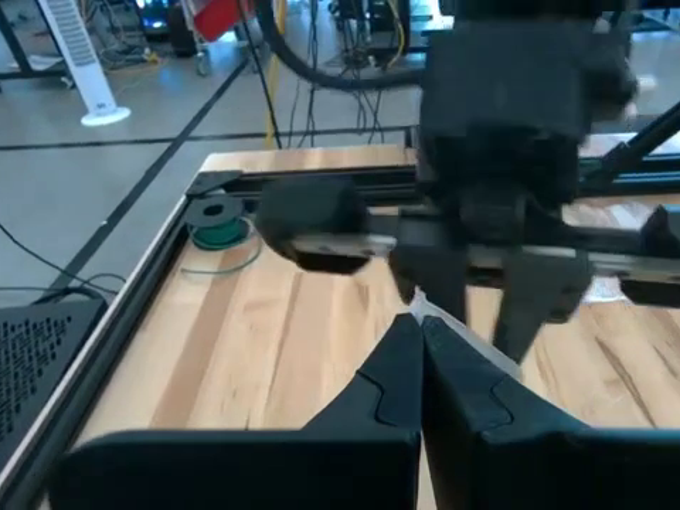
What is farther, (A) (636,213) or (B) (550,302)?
(A) (636,213)

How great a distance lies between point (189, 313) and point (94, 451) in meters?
0.446

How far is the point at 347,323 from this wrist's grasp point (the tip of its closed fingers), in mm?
323

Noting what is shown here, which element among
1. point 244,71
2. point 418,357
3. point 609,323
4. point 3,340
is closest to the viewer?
point 418,357

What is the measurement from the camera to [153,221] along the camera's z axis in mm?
2137

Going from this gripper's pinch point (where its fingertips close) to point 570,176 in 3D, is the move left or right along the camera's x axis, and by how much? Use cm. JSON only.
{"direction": "right", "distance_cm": 6.4}

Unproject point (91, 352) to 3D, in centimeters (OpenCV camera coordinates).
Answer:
(-21.1, 8.3, 40.8)

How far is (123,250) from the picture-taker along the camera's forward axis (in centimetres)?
197.6

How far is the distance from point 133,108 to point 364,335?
3601 millimetres

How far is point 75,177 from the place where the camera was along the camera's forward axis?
2.607m

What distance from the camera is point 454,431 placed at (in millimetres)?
71

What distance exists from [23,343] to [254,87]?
3.274 metres

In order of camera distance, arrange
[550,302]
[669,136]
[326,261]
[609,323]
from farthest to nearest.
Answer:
[669,136] → [609,323] → [326,261] → [550,302]

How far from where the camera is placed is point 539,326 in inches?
6.24

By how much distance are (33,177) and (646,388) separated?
3.083 meters

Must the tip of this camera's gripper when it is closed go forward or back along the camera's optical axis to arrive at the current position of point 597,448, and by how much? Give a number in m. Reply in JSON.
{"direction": "back", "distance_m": 0.074}

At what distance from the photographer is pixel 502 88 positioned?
13.2cm

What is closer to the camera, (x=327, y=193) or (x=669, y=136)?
(x=327, y=193)

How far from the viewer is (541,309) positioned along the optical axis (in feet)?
0.516

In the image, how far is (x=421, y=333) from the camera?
0.091 metres

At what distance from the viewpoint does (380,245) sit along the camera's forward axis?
19.2cm

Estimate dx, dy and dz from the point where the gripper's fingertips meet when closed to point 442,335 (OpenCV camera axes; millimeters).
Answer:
(1, -4, -17)

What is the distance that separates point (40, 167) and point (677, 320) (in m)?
3.181

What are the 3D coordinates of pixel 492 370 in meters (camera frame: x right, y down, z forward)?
(0.025, 0.019, 0.074)

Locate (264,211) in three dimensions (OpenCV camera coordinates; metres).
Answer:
(-0.030, -0.017, 0.186)

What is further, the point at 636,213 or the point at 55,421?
the point at 636,213

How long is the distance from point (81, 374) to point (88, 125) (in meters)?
3.401
